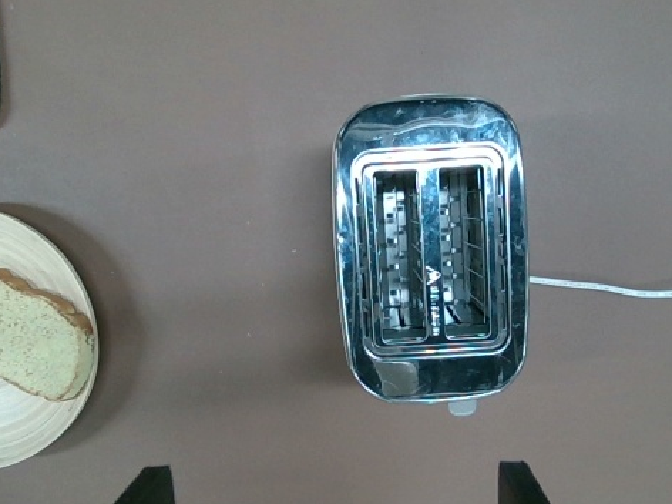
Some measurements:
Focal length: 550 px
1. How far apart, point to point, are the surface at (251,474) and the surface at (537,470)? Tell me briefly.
Around 34.3cm.
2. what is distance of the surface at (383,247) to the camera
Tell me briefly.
Roughly 53.8cm.
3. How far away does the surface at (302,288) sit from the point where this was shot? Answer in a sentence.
I'd estimate 63.3cm.
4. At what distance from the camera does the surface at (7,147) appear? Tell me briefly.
About 64.6cm.
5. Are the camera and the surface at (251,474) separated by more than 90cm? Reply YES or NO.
NO
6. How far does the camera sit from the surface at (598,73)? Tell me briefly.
Somewhere near 58.8cm.
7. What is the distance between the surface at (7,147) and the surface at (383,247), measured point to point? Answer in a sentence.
I'd say 44.3cm.
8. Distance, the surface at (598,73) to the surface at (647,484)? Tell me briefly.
Around 48.4cm, point to point.
